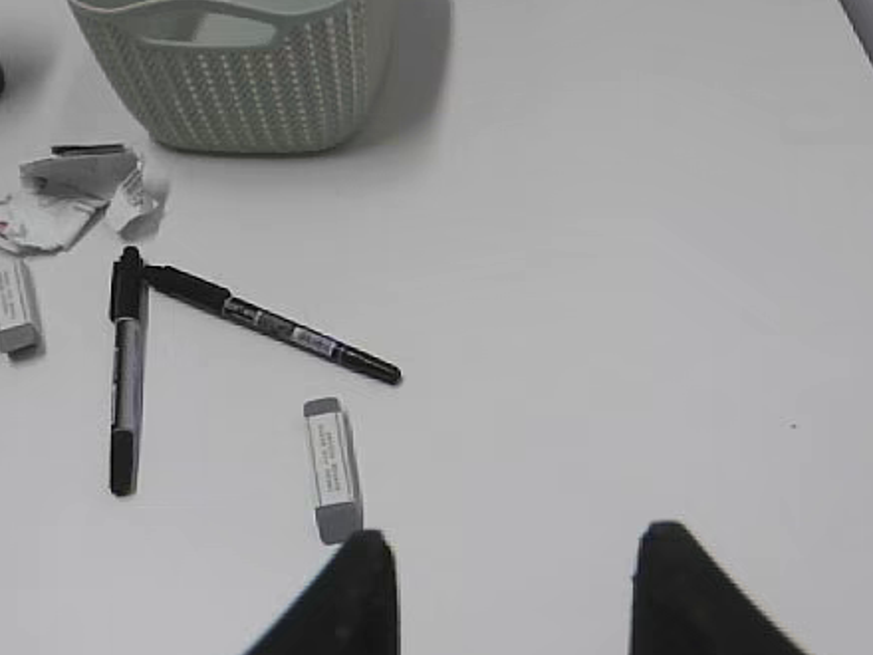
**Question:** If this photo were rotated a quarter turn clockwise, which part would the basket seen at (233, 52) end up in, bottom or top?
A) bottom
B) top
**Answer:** B

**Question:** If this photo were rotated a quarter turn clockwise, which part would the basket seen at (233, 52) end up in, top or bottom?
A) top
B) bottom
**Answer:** A

